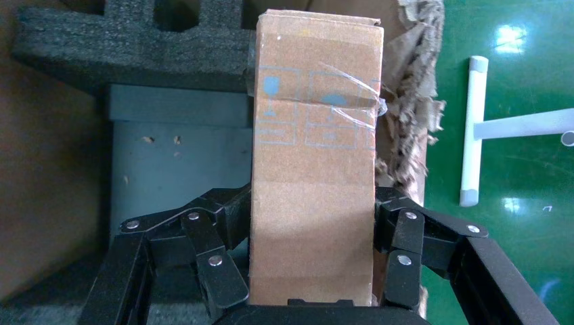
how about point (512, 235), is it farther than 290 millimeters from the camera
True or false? true
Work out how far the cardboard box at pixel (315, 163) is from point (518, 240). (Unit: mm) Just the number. 504
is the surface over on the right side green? yes, the surface on the right is green.
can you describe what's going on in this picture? a black gripper has a narrow brown cardboard box between its fingers. behind it there's dark grey foam and a flat grey surface, next to a ragged torn cardboard edge. off to the right, a pale t-shaped object lies on a shiny green surface.
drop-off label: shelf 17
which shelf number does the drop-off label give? the label says shelf 17.
